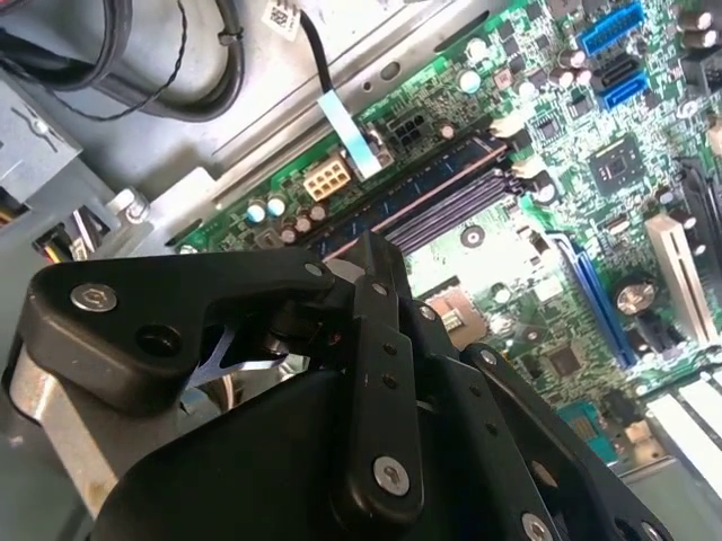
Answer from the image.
the spot at (289, 308)-the spot at (58, 118) closer to camera	spot at (289, 308)
the spot at (533, 289)-the spot at (38, 401) closer to camera	spot at (38, 401)
the spot at (153, 103)-the spot at (256, 400) closer to camera	spot at (256, 400)
dist the spot at (38, 401) to the spot at (533, 289) (cm)	22.0
distance the spot at (289, 308) to the spot at (58, 118) (cm)	16.5
the spot at (411, 365) camera depth (cm)	8.9
